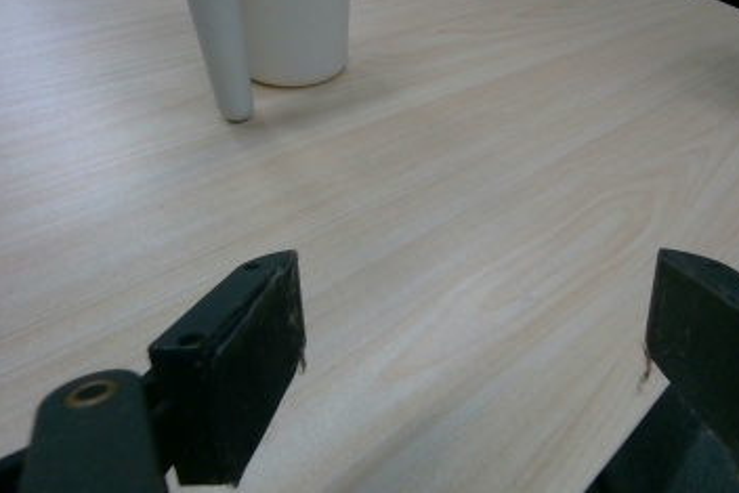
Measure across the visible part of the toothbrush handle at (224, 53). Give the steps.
Actual size ≈ 1.7 cm
Opposite edges: (204, 58), (244, 50)
Size in pixels = sqrt((244 - 204)^2 + (58 - 50)^2) = 41 px
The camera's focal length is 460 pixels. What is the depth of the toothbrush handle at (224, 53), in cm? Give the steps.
Depth = focal length * actual size / size in pixels = 460 * 1.7 / 41 = 19.1 cm
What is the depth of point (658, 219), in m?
0.233
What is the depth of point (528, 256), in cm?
19.8
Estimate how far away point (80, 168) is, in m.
0.193
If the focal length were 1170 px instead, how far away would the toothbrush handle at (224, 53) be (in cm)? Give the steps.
Depth = focal length * actual size / size in pixels = 1170 * 1.7 / 41 = 48.5 cm
